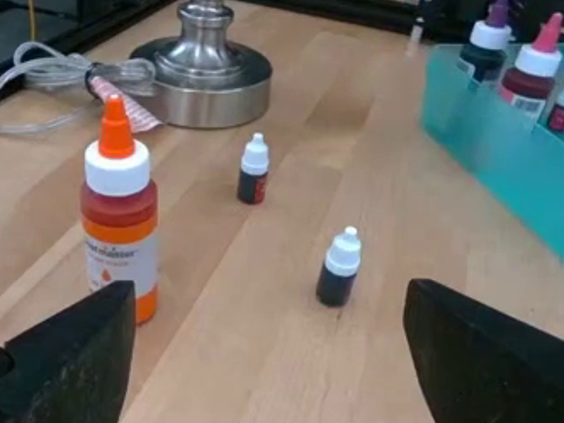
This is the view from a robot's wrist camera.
1. An instruction says 'move ___ from the tiny bottle at (257, 152) to reach the orange-topped bottle at (116, 189)' in the camera's view. Which word would make it wrong, left or right?
right
2. Knock the orange-topped bottle at (116, 189) into the tiny bottle at (257, 152): which way does the tiny bottle at (257, 152) go on camera, left or right?
right
3. Trimming the image upward from its lower edge, which of the orange-topped bottle at (116, 189) or the pink-topped bottle at (529, 78) is the first to be trimmed off?
the orange-topped bottle
4. Is the pink-topped bottle at (529, 78) closest to the left or right edge of the photo?
right
5. Towing the orange-topped bottle at (116, 189) and the tiny bottle at (257, 152) away from the lens together, is the tiny bottle at (257, 152) the trailing one?
no
6. Suppose you tipped the photo onto its side so its top edge faced right. Which of the pink-topped bottle at (529, 78) or the orange-topped bottle at (116, 189) would sit nearer the right edge?
the pink-topped bottle
